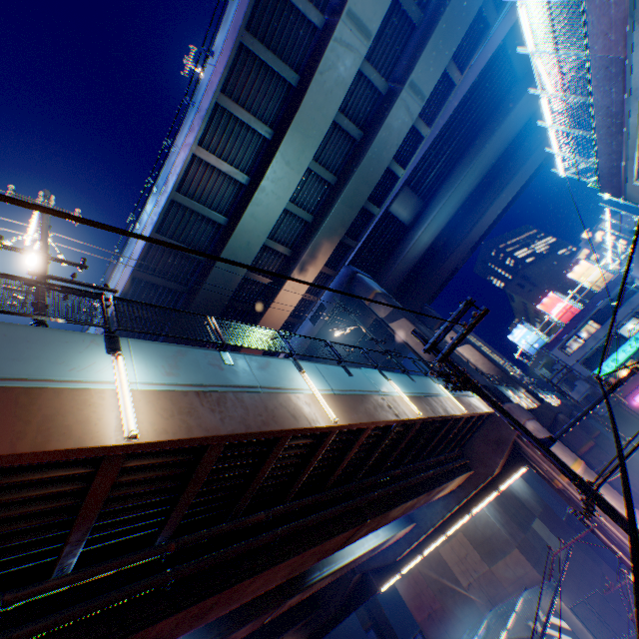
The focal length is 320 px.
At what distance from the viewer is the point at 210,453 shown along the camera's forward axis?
6.18 m

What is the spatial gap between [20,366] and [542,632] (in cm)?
2597

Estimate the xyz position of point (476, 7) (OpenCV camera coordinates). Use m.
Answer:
(8.76, -17.38, 17.80)

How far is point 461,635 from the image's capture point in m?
26.7

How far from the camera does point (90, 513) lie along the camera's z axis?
5266 mm

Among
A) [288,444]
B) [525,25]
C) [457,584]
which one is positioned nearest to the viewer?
[288,444]

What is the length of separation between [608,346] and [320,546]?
160ft

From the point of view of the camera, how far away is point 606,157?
13602 millimetres

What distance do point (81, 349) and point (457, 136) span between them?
30.7m

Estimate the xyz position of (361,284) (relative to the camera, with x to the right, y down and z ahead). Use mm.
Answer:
(3723, -3110, 28031)

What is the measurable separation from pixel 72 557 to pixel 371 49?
2398 centimetres

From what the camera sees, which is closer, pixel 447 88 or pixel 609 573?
pixel 447 88

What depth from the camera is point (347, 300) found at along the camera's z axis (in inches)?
1164

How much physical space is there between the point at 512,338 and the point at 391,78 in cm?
4319

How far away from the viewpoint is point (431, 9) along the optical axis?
17.7 metres

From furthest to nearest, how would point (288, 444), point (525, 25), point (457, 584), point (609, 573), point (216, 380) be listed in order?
1. point (609, 573)
2. point (457, 584)
3. point (525, 25)
4. point (288, 444)
5. point (216, 380)

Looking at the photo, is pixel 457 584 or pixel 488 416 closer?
pixel 488 416

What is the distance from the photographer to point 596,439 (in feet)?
120

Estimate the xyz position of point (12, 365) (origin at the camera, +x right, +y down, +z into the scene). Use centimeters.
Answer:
(-458, 69, 477)

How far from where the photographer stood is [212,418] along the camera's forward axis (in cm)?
620

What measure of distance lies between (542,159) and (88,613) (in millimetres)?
43049

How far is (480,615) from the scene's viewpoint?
26.0 meters

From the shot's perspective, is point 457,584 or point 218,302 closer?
point 218,302
